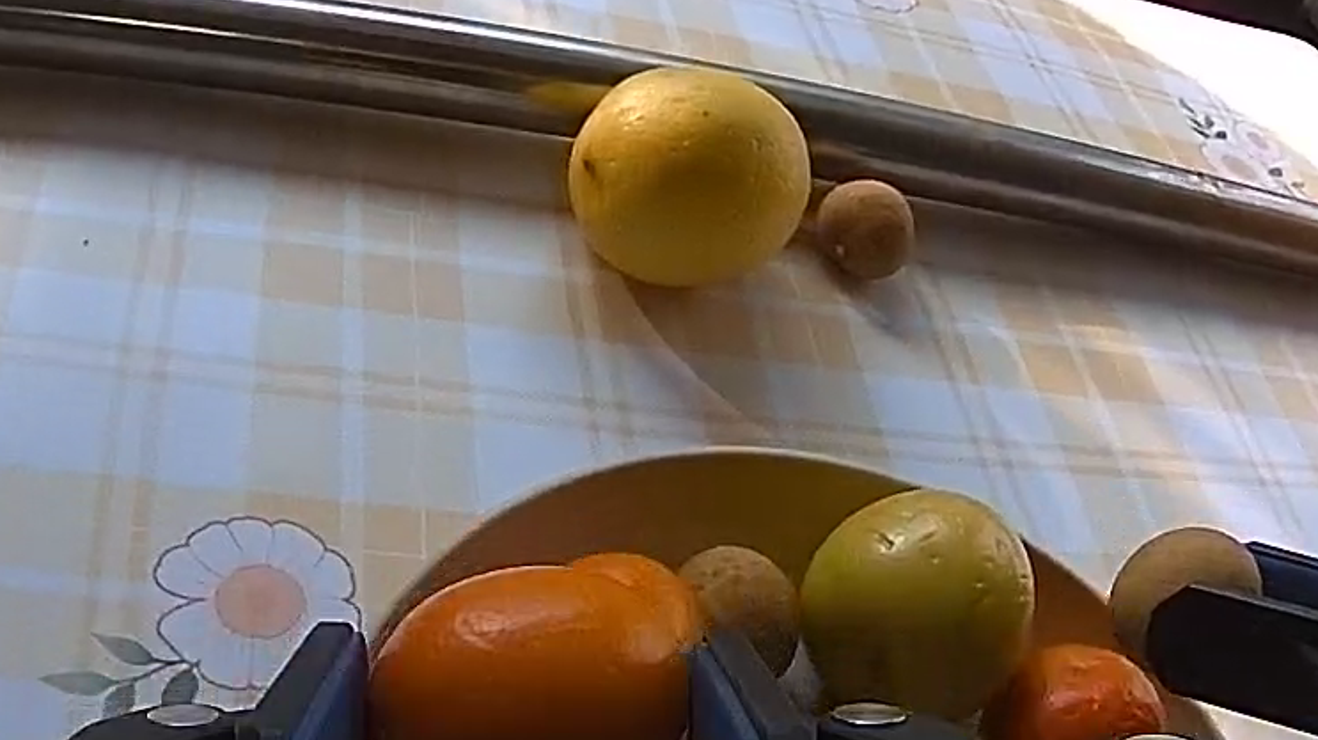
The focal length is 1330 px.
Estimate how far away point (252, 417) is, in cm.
28.0
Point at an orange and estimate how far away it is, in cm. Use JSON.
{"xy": [529, 700], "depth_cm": 13.3}
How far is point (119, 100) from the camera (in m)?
0.340
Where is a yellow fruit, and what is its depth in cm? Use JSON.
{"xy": [687, 180], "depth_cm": 31.0}
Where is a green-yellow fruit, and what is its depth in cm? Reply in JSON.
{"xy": [923, 588], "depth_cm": 23.6}
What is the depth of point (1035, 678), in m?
0.243
